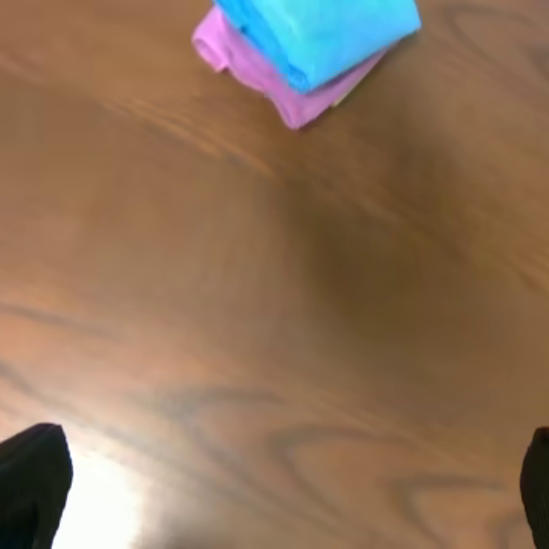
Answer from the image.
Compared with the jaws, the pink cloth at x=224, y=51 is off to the left.
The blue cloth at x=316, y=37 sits 0.379 m from the gripper's fingertips.
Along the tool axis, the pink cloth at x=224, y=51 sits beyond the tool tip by 0.396 m.
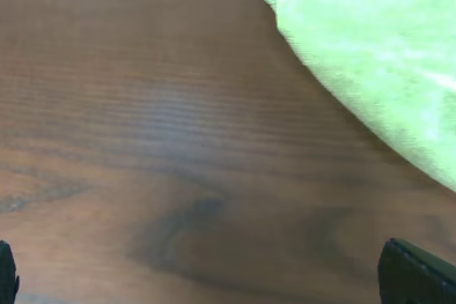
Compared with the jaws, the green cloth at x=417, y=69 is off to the right.
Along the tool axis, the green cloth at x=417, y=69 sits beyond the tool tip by 0.176 m.
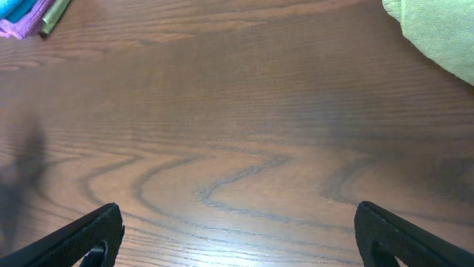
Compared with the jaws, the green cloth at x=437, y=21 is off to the right.
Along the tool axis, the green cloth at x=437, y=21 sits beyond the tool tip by 0.179 m.
